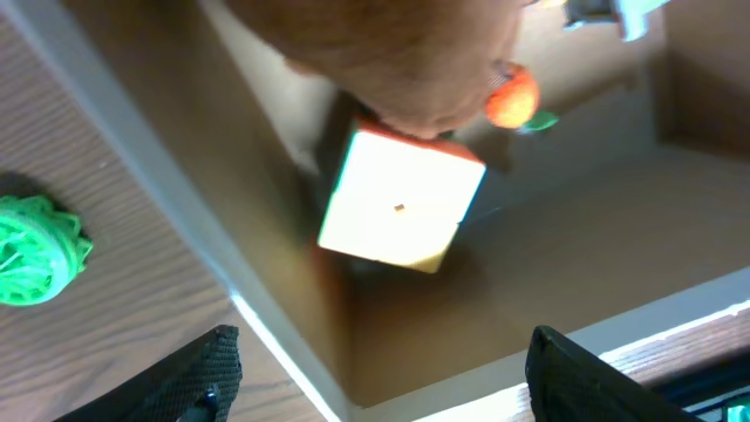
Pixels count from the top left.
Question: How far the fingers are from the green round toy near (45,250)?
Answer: 172 millimetres

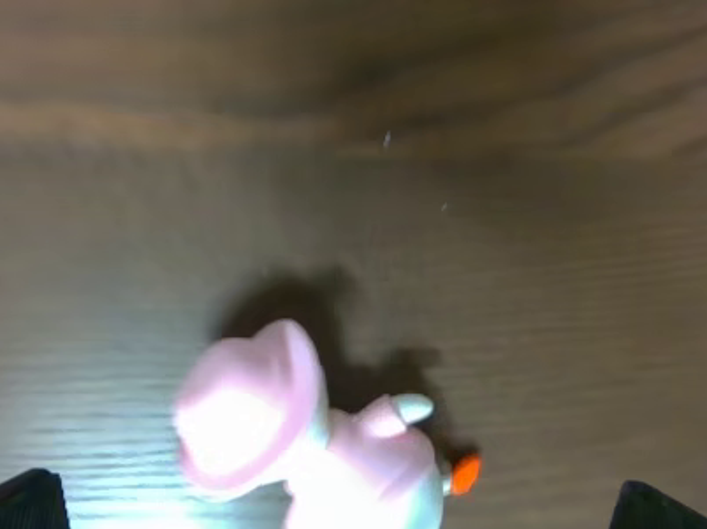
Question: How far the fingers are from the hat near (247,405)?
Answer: 91 millimetres

